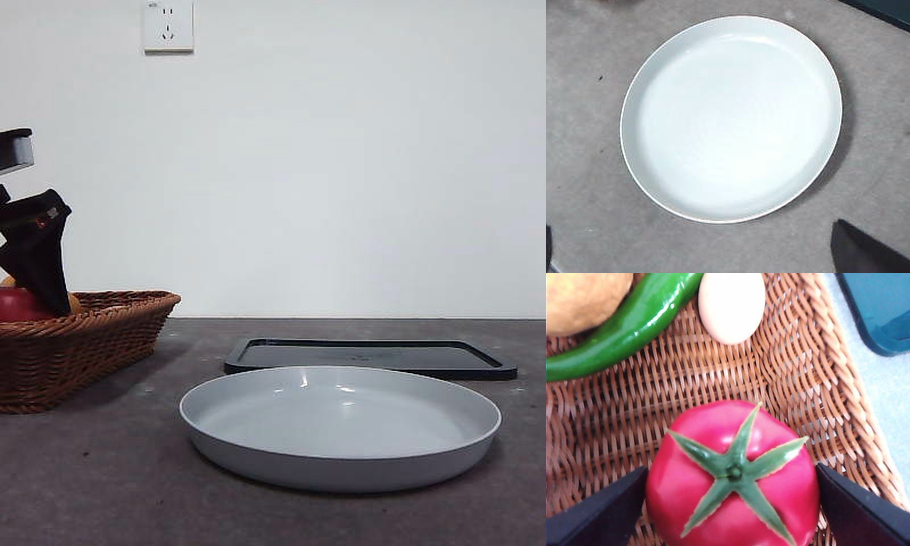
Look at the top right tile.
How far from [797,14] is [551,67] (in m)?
0.25

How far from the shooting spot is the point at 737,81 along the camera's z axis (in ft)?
1.33

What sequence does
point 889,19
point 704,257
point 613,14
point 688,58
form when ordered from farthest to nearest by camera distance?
point 613,14 > point 688,58 > point 889,19 > point 704,257

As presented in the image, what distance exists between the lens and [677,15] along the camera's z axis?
17.77 inches

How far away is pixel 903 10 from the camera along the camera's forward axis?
0.39 meters

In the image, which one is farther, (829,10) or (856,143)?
(829,10)

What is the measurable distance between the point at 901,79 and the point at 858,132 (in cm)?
5.6

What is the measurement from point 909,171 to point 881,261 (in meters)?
0.27

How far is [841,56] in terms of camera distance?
0.40 meters

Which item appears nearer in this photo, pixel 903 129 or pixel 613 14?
pixel 903 129

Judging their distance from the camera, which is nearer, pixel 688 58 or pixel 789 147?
pixel 789 147

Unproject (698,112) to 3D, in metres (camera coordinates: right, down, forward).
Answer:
(-0.026, -0.021, 0.402)

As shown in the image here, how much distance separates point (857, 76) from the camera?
38.7cm

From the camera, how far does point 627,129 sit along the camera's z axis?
1.312 ft

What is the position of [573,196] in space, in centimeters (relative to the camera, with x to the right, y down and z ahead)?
(-13.8, 5.4, 40.4)

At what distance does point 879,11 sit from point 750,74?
0.12 meters

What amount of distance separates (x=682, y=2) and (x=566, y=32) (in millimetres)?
129

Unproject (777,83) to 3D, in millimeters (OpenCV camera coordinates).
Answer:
(42, -45, 396)

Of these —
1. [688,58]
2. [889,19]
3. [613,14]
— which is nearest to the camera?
[889,19]

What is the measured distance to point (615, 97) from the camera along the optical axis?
1.420ft

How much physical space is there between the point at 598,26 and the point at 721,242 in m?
0.26

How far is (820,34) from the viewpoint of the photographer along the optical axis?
1.341ft

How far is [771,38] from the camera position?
1.337ft
